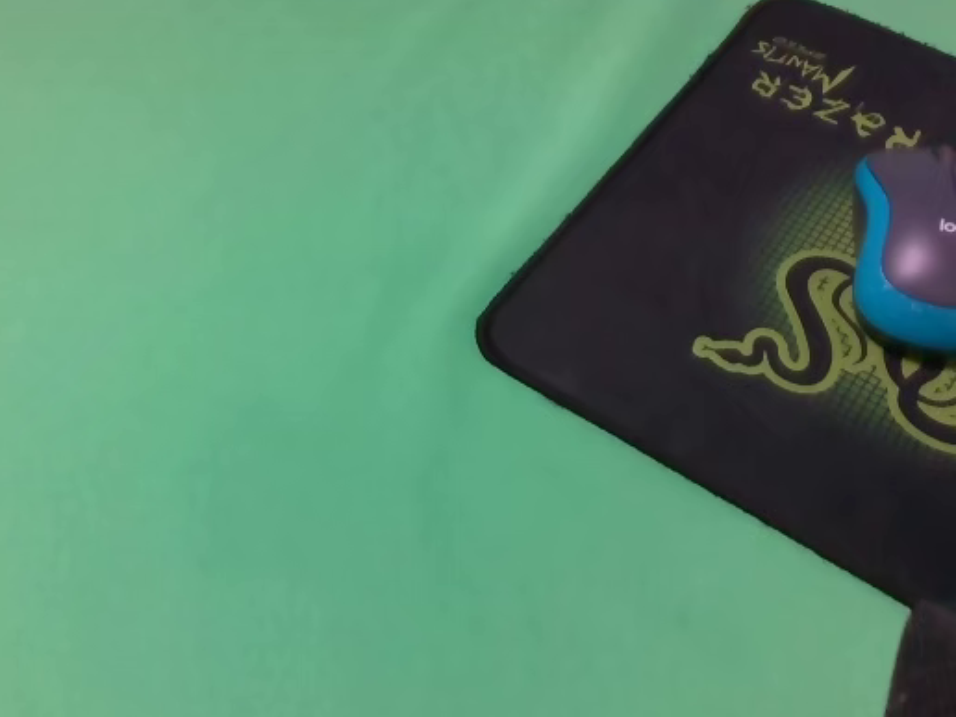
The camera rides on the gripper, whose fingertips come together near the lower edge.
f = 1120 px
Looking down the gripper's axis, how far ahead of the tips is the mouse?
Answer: About 28.6 cm.
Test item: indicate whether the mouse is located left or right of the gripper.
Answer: Right.
